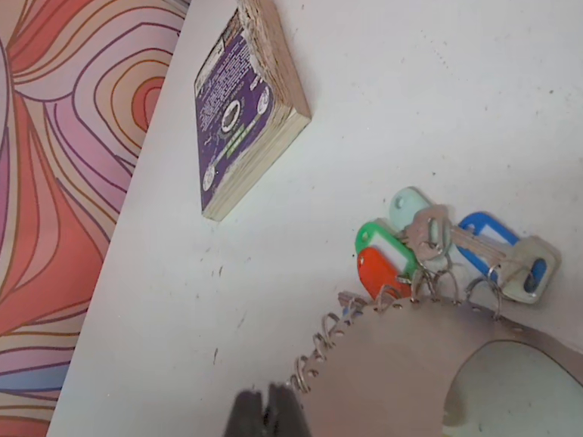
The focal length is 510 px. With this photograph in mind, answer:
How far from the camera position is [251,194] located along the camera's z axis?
0.436m

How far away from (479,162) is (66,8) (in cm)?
65.7

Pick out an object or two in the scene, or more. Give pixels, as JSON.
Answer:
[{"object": "keyring", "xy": [402, 381]}]

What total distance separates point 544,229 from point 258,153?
23.0cm

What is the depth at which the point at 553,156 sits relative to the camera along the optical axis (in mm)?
239

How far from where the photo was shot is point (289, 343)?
0.343 m

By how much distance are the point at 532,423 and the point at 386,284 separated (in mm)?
83

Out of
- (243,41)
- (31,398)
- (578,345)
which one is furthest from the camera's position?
(31,398)

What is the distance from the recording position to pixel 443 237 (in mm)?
270

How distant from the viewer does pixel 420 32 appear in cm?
33.2

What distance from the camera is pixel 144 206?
618mm

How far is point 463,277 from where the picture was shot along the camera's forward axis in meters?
0.257

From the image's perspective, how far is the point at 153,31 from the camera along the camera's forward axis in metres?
0.774

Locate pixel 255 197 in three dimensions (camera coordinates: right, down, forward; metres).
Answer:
(-0.031, -0.018, 0.429)

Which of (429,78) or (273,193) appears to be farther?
(273,193)

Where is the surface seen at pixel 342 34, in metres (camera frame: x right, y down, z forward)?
(0.041, -0.142, 0.404)

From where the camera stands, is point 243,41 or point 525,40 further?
point 243,41

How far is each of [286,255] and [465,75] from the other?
166mm
